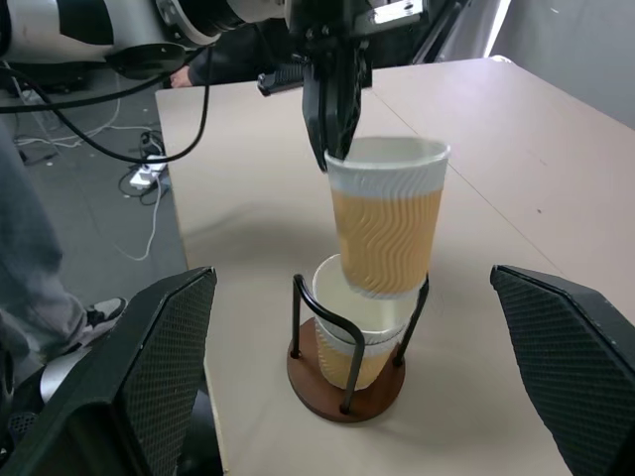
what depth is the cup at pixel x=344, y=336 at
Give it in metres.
0.254 m.
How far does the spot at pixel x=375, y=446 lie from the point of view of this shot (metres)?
0.300 m.
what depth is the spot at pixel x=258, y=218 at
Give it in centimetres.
47.9 cm.
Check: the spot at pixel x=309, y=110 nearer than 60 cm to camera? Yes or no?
Yes.
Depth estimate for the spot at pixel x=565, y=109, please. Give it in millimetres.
757 mm.
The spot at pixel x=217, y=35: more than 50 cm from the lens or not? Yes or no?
No.
